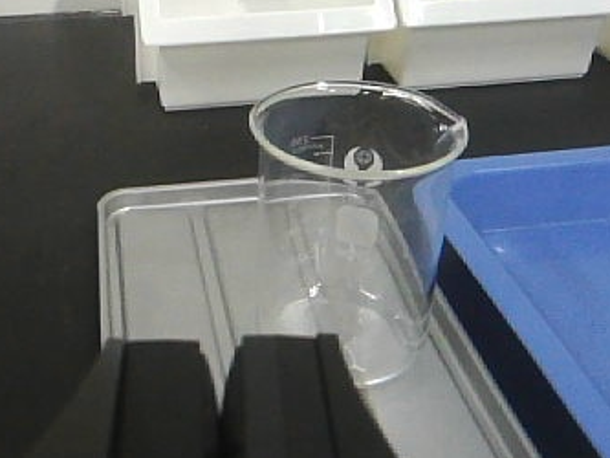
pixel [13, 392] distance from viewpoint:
35 cm
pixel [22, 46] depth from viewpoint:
65 cm
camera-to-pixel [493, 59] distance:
60 cm
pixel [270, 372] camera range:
11 cm
